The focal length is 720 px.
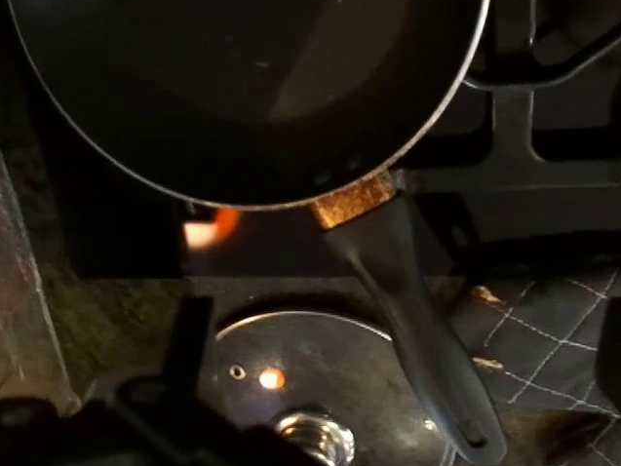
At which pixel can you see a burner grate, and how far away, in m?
(575, 175), 0.368 m

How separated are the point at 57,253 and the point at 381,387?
237mm

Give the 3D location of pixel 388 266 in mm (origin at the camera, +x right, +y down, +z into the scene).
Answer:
(35, 15, 326)

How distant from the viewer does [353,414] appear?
49.2 cm

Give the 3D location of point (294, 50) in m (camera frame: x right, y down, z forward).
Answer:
(-0.008, -0.086, 0.339)

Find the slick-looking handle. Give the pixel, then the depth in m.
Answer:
(423, 332), 0.328 m

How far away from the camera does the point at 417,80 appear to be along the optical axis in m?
0.313

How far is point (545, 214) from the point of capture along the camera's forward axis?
0.409 m

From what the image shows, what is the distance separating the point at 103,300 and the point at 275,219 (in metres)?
0.147

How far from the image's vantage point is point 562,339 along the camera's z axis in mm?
403

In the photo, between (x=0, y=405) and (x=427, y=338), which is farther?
(x=427, y=338)

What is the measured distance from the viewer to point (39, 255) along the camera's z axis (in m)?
0.482

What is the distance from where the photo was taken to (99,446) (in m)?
0.109

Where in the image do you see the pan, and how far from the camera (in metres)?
(254, 38), 0.341 metres

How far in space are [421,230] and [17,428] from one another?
34.3cm

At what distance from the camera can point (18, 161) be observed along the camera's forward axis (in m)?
0.452

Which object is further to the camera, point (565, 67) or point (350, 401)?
point (350, 401)

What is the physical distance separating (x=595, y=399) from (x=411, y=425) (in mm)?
118

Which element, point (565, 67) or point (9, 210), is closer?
point (565, 67)

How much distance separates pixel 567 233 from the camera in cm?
41.1
